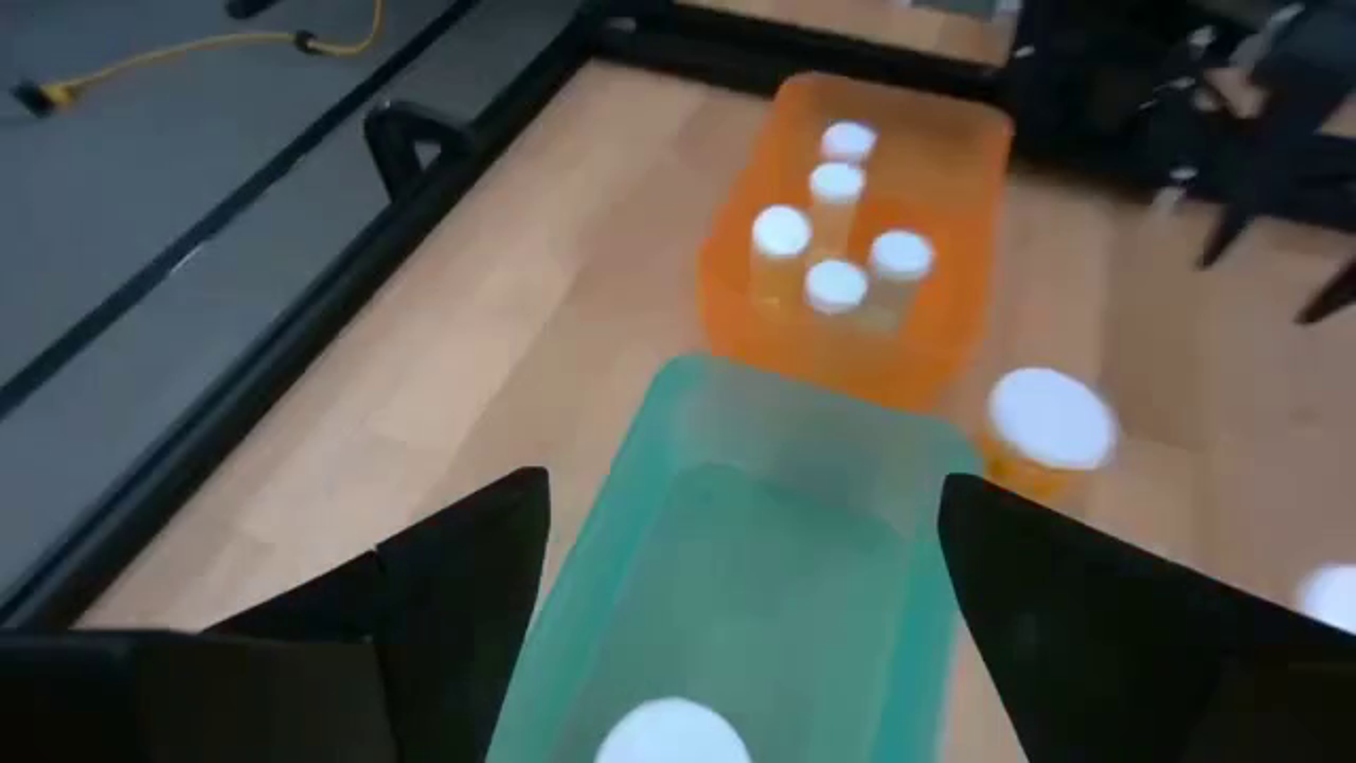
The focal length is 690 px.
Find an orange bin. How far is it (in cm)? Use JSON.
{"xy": [939, 157], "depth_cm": 38.4}
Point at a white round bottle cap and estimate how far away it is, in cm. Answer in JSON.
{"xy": [835, 278], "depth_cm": 30.6}
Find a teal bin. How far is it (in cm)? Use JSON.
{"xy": [751, 600], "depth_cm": 28.6}
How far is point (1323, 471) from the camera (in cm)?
32.3
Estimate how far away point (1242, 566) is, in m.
0.296
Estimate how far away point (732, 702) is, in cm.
26.3
